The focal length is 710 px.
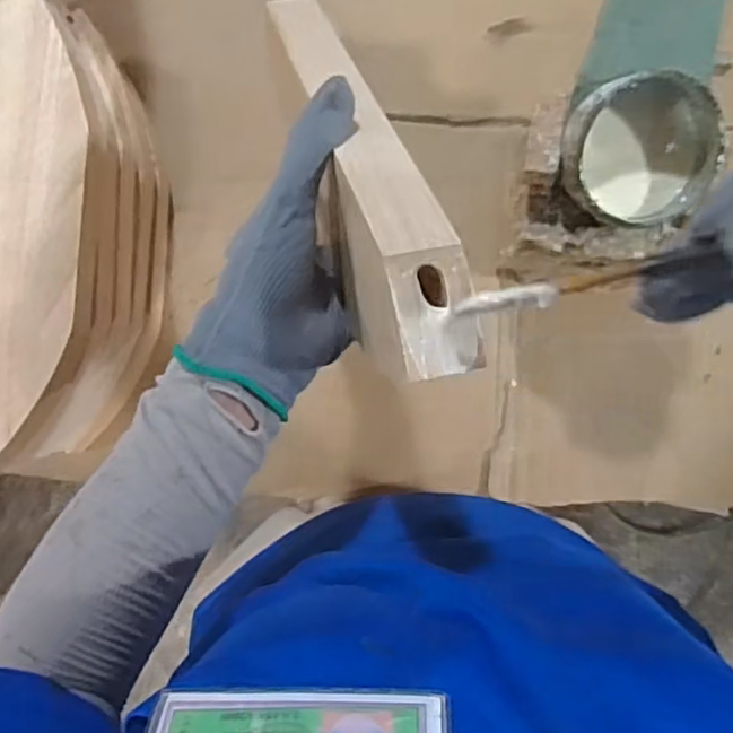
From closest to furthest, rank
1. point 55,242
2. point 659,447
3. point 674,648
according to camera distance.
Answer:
1. point 674,648
2. point 55,242
3. point 659,447

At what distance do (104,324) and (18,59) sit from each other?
0.174 m

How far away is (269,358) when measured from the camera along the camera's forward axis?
319 mm

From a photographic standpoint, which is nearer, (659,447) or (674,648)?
(674,648)

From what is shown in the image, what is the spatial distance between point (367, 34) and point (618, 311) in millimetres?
313

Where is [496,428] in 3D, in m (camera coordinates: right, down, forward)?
(0.111, 0.058, 0.614)

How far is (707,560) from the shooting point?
1287 millimetres

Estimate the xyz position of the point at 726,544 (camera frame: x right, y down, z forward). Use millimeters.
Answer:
(649, 330, 1272)

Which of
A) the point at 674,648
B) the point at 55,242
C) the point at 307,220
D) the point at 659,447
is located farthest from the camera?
the point at 659,447

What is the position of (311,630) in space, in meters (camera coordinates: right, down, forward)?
(-0.022, 0.106, 0.268)

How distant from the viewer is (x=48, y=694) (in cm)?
27.7

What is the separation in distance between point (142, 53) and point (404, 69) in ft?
0.730

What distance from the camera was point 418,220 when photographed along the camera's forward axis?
0.935ft

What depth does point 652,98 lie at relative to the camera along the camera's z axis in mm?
463

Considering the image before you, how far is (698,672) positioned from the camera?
0.853ft

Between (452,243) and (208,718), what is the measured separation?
192 millimetres

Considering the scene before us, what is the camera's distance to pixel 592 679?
25.2 centimetres

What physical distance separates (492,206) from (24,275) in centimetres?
37.5

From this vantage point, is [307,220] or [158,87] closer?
[307,220]

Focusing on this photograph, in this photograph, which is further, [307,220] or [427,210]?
[307,220]

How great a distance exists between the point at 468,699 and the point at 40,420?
0.380 meters

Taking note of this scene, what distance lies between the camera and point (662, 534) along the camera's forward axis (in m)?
1.304

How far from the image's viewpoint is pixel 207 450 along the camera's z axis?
323 mm
